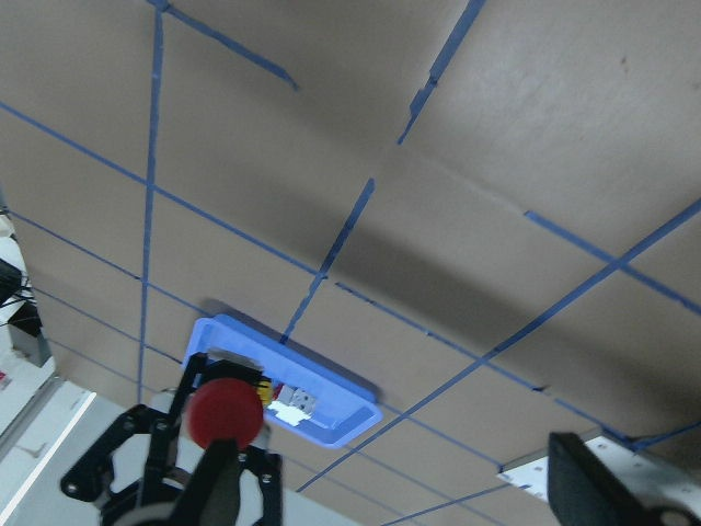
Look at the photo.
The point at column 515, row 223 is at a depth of 48.6 cm.
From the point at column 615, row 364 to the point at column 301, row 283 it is 39.0 cm.
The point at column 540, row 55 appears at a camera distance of 36.9 cm.
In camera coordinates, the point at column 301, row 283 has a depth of 67.3 cm.
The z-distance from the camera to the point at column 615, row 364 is 58.6 cm.
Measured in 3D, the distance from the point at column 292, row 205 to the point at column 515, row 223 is 23.8 cm.
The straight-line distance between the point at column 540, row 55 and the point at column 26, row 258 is 88.9 cm.
